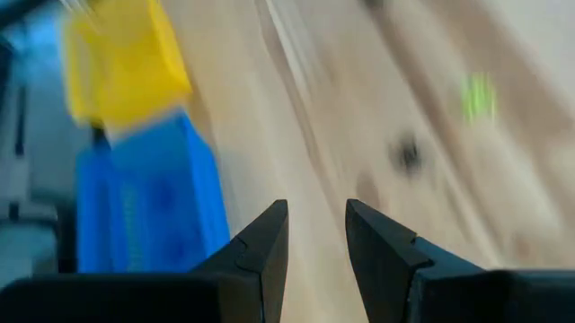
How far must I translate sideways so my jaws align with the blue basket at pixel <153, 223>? My estimate is 14.6 cm to the left.
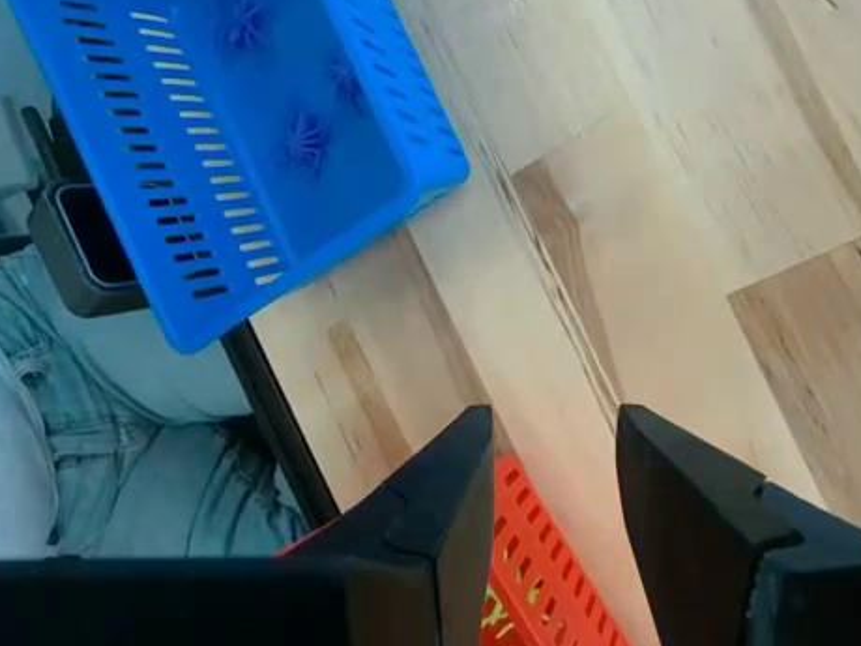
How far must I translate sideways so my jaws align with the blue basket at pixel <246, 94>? My estimate is 11.3 cm to the left.
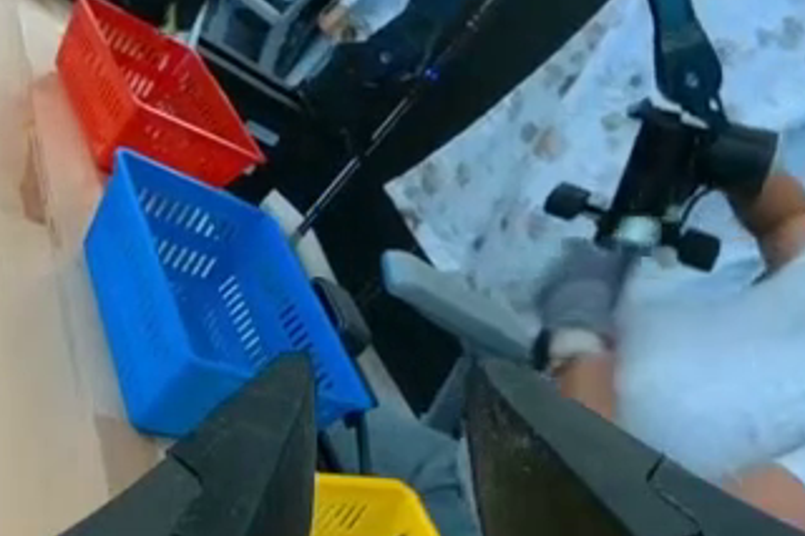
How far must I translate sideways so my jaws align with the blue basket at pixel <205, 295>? My estimate is 8.3 cm to the left.
